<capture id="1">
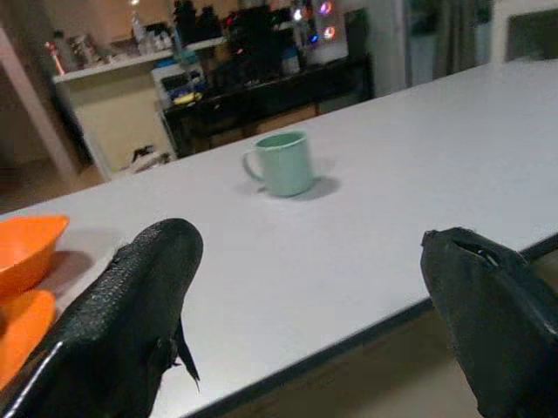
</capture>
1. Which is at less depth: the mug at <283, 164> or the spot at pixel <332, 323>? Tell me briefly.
It's the spot at pixel <332, 323>.
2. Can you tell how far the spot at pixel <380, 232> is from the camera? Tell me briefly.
0.380 meters or so.
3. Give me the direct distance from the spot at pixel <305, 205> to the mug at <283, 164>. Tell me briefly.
Close to 0.066 meters.
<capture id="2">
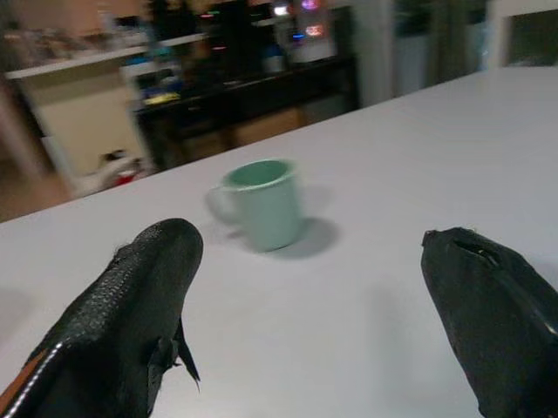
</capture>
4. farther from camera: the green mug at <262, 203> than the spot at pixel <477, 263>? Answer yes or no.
yes
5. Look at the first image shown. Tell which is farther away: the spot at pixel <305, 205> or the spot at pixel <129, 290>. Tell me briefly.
The spot at pixel <305, 205> is further.
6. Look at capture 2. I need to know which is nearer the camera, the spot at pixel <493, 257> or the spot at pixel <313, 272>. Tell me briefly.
The spot at pixel <493, 257>, I think.
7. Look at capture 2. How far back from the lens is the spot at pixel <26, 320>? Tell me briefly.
About 0.348 meters from the camera.
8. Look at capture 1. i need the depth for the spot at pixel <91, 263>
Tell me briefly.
The camera is 0.448 meters from the spot at pixel <91, 263>.
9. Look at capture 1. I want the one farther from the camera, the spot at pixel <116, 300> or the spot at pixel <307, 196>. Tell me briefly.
Looks like the spot at pixel <307, 196>.
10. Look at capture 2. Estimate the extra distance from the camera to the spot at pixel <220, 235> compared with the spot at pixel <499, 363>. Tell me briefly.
The spot at pixel <220, 235> is farther by 0.351 meters.
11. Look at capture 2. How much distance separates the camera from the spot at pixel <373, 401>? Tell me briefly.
0.205 meters from the camera.
